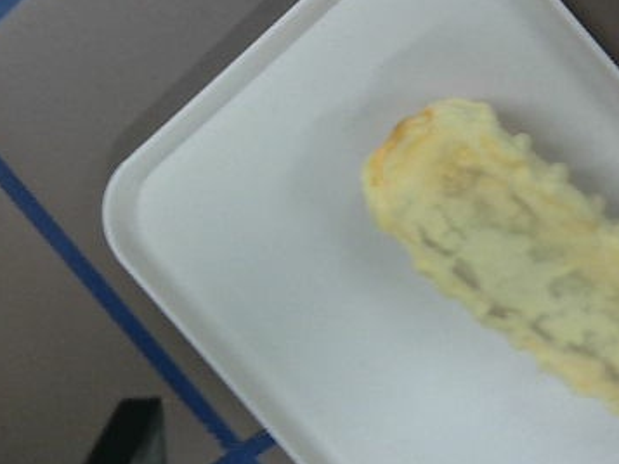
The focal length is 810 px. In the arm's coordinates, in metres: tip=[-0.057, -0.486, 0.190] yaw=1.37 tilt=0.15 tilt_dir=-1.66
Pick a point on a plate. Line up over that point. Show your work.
Plate: at (432, 431)
Where the gripper would land: (437, 221)
Offset right in the picture ≈ -0.006 m
Offset up in the picture ≈ -0.110 m
Picture right, in the arm's axes = (cos(yaw), sin(yaw)) = (cos(1.37), sin(1.37)) = (0.199, 0.980)
Picture up, in the arm's axes = (-sin(yaw), cos(yaw)) = (-0.980, 0.199)
Move = offset right × picture right + offset up × picture up = -0.006 × (0.199, 0.980) + (-0.110) × (-0.980, 0.199) = (0.107, -0.028) m
New position = tip + move = (-0.057, -0.486) + (0.107, -0.028) = (0.050, -0.514) m
Length of the move = √(0.107² + (-0.028)²) = 0.111 m
Lined up already (within 0.02 m)? 0.111 ≥ 0.02, so no
